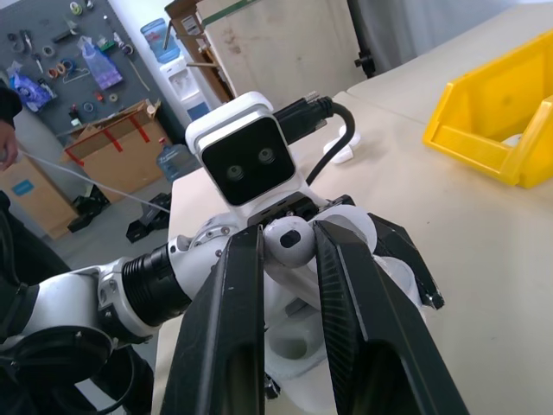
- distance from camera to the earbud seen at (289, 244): 10 centimeters
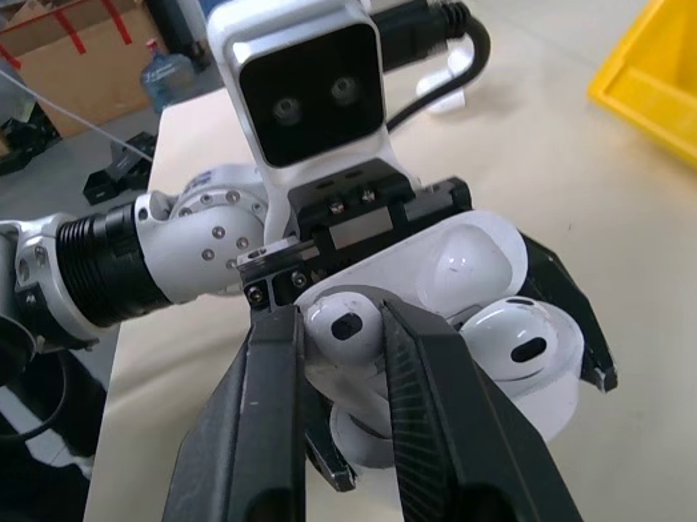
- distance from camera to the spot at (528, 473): 6 centimeters
